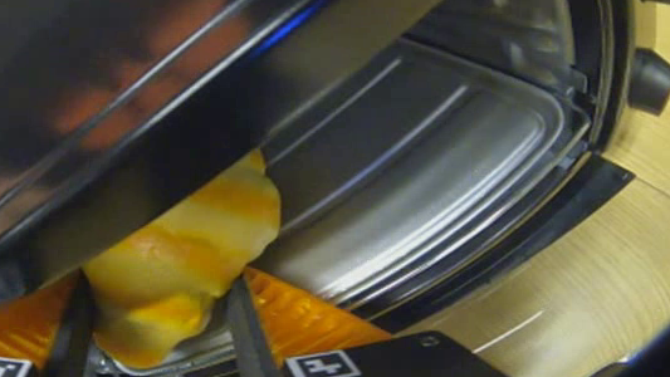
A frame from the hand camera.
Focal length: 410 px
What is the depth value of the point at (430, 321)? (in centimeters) 19.6 centimeters.
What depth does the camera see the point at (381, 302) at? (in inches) 7.0 inches.
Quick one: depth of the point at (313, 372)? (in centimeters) 8.0 centimeters.
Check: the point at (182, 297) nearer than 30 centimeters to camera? Yes.
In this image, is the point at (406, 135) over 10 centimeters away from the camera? Yes.
